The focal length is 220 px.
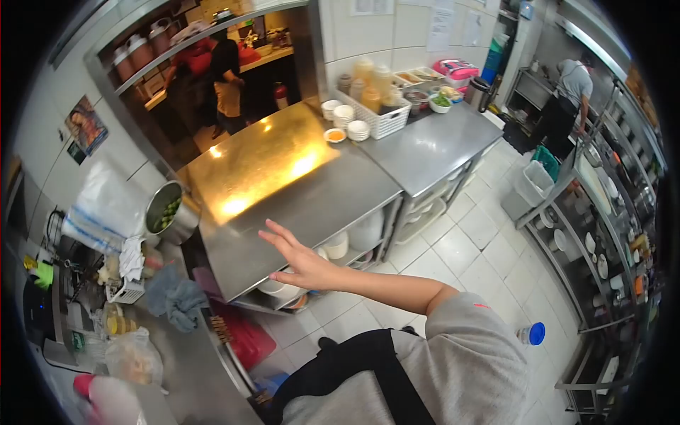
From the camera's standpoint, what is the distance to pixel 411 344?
0.213 metres

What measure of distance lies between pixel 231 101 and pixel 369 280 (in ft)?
6.183

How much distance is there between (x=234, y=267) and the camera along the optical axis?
49.4cm

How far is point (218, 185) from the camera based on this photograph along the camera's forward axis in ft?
2.212

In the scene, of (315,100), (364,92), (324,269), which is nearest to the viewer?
(324,269)

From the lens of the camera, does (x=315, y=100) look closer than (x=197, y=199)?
No

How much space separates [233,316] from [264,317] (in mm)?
254

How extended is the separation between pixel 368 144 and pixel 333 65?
34.6cm

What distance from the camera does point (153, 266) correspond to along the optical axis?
0.505 m

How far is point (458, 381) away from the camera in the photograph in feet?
0.420

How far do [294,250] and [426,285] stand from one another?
230mm

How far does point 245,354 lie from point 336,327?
58.2cm

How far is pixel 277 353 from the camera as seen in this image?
1.139 metres

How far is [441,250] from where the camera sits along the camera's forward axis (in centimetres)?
136.9

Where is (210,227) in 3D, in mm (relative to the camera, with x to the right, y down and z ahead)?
(-410, 21, 603)

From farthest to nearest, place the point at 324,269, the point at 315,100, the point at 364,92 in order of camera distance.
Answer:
the point at 315,100 → the point at 364,92 → the point at 324,269

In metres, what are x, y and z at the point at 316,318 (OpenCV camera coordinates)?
(-0.141, 0.579, 1.204)

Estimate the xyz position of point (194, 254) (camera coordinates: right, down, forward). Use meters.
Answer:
(-0.734, 0.168, 0.907)

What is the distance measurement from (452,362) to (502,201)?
1.783m

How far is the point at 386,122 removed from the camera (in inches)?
26.37

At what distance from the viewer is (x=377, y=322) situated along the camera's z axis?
1175 mm

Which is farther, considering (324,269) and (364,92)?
(364,92)

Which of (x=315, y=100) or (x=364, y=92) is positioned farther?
(x=315, y=100)
